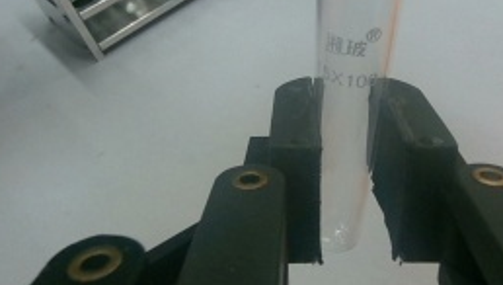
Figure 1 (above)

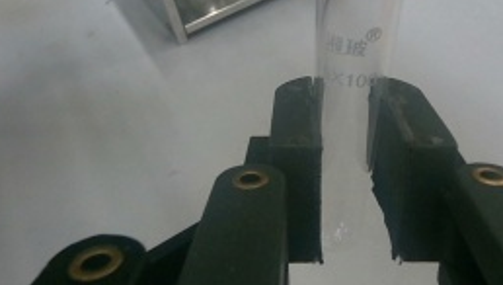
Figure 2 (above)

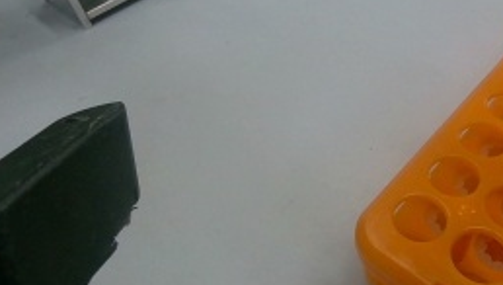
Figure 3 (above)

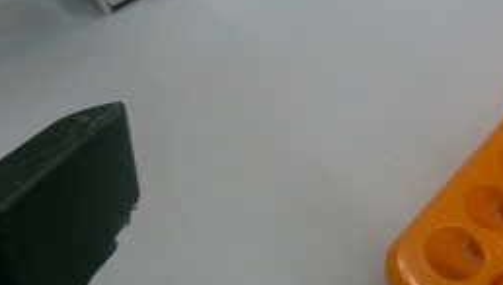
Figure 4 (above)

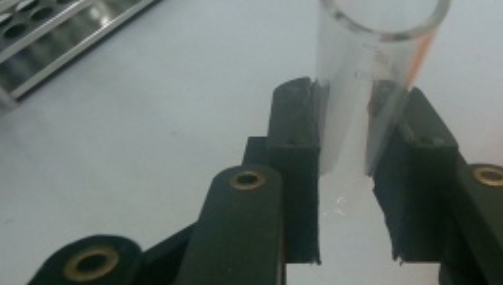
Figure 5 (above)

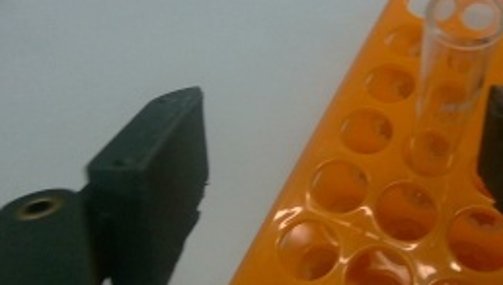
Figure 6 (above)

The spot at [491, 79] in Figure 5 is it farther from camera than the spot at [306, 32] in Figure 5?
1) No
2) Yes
1)
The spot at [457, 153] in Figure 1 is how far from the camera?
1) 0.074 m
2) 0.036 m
1)
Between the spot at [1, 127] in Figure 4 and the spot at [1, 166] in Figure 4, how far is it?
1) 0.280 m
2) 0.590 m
1)
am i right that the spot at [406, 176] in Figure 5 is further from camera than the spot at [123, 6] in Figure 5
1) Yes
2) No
2)
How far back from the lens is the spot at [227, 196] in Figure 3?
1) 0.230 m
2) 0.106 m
1)
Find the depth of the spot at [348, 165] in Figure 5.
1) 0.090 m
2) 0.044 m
1)
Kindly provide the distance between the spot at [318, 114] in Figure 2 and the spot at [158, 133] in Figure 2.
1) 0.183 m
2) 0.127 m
1)
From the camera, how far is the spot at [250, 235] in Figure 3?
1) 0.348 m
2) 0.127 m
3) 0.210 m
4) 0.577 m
3)
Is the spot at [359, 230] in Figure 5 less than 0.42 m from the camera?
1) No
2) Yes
2)
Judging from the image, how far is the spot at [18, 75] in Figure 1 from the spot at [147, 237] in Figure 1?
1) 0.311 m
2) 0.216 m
2)
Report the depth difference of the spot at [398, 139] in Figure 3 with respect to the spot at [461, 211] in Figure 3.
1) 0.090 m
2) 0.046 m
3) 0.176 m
1)
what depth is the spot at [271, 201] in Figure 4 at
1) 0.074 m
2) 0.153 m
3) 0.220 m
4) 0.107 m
3)
